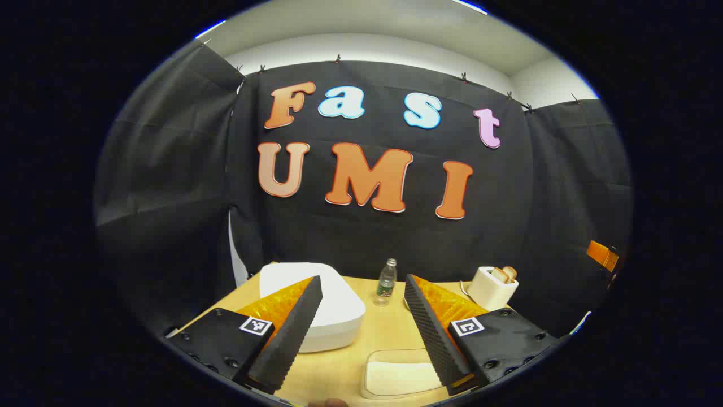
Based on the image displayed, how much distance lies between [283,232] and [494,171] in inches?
45.75

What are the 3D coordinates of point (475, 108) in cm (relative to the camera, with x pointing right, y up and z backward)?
(62.8, 60.0, -69.8)

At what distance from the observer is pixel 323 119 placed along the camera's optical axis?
767mm

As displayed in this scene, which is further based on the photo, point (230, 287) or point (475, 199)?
point (230, 287)

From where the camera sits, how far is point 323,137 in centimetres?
77.5

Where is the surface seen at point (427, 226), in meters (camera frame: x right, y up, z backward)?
(0.309, -0.111, -0.789)

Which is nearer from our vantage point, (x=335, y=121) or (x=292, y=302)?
(x=292, y=302)

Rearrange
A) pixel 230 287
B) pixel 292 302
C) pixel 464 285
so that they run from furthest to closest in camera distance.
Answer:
pixel 230 287 → pixel 464 285 → pixel 292 302

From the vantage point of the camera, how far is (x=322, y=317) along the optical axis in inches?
11.75

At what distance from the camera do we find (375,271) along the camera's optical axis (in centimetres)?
84.0

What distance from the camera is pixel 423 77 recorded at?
70.1cm

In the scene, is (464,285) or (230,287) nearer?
(464,285)

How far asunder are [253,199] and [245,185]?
0.367 feet

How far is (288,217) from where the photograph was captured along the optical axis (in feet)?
2.829

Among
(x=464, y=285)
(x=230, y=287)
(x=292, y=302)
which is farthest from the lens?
(x=230, y=287)

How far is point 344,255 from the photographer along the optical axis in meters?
0.847

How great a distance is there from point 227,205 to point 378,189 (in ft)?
2.911

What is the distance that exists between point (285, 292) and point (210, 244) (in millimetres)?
1015

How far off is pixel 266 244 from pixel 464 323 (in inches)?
44.63

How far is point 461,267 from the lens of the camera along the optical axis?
0.792m

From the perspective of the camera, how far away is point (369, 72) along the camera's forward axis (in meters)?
0.724

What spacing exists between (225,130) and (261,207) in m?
0.602

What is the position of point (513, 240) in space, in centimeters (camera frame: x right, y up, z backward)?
(86.9, -22.8, -73.7)
